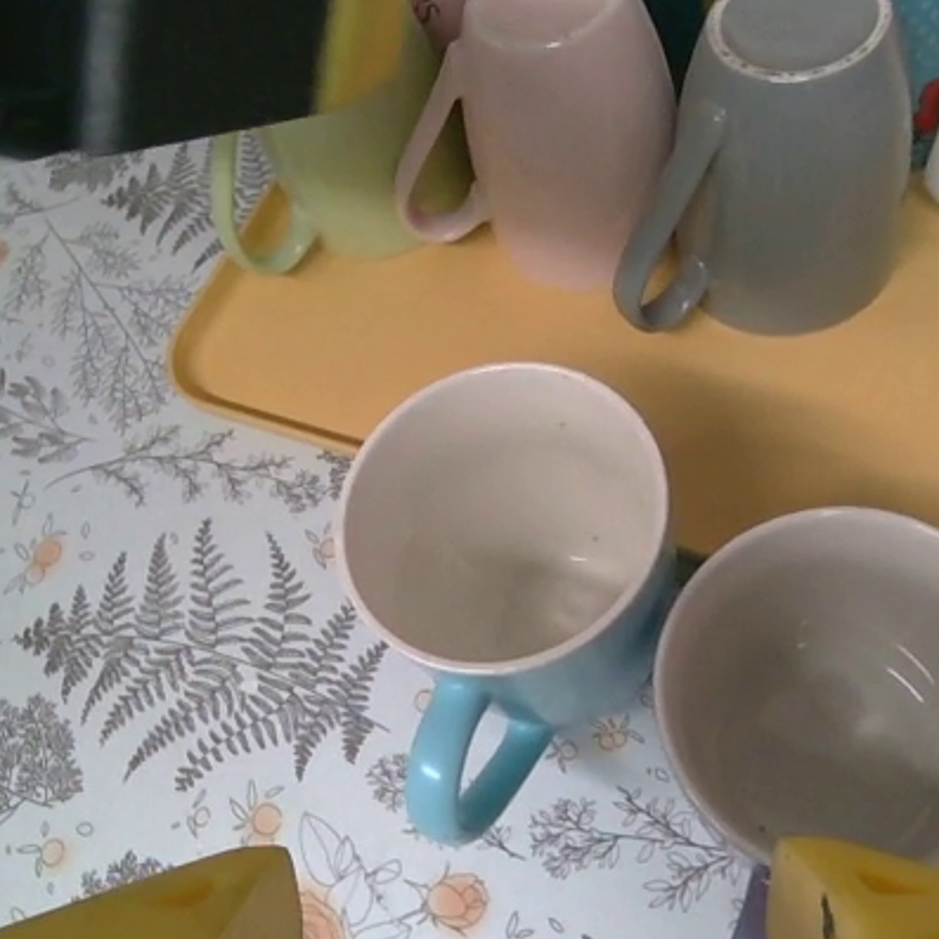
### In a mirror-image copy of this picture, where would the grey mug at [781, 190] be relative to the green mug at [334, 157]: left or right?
Left

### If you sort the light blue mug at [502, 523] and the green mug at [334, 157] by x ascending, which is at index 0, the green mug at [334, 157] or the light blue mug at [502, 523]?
The green mug

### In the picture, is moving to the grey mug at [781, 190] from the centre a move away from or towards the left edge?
Away from

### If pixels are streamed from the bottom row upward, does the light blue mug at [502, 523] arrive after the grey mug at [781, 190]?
No

